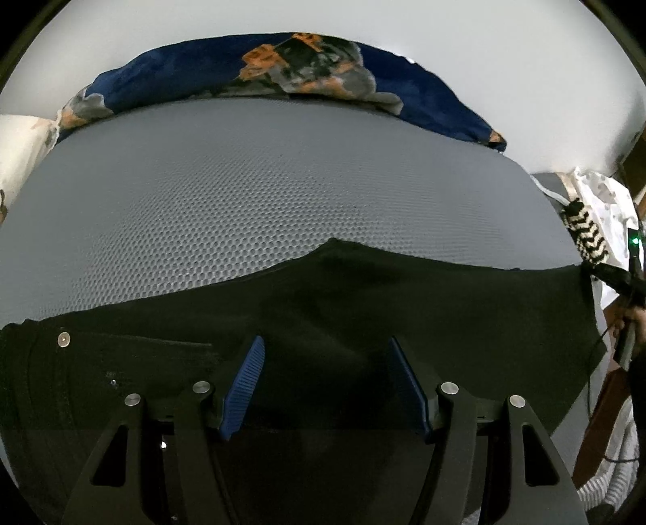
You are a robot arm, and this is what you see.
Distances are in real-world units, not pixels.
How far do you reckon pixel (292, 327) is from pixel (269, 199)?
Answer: Around 12.3 centimetres, point to point.
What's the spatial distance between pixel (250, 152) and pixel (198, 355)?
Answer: Straight line: 21.5 centimetres.
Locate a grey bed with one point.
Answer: (242, 181)
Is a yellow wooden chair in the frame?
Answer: nope
